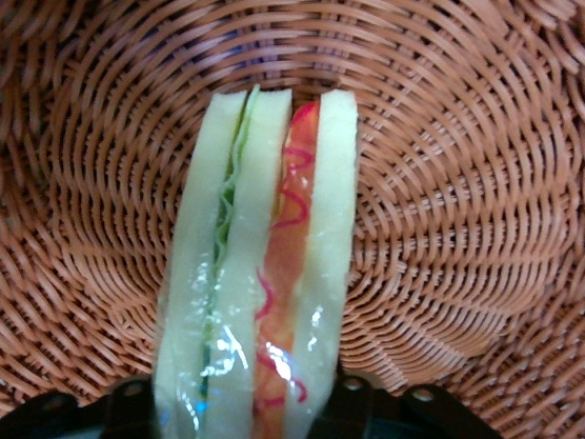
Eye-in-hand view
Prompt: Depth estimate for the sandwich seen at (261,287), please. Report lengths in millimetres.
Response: 109 mm

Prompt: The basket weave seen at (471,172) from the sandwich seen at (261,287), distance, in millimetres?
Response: 91 mm

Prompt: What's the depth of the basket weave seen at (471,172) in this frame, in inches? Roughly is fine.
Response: 6 in

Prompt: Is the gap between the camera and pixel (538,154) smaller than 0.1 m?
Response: No

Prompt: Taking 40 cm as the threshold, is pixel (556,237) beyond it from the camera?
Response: No

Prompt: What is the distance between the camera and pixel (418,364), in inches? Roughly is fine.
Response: 8 in

